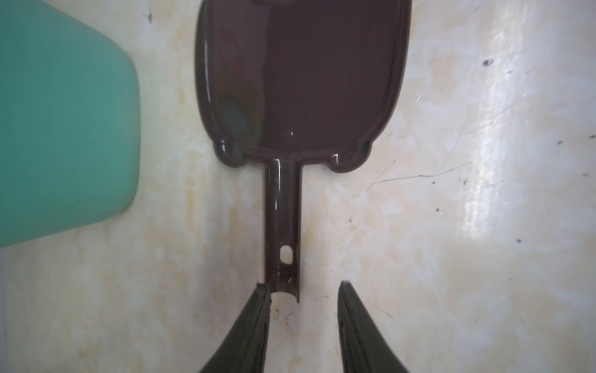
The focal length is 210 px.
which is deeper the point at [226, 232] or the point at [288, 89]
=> the point at [226, 232]
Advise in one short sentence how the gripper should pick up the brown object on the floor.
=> Close the fingers around its narrow handle and lift it gently.
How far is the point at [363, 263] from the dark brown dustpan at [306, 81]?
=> 14.0 cm
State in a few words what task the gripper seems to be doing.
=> reaching to grasp a dustpan
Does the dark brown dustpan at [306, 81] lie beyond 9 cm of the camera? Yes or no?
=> yes
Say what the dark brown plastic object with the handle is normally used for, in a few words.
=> collecting swept-up dirt
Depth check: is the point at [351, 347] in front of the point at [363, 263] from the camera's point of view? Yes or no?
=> yes
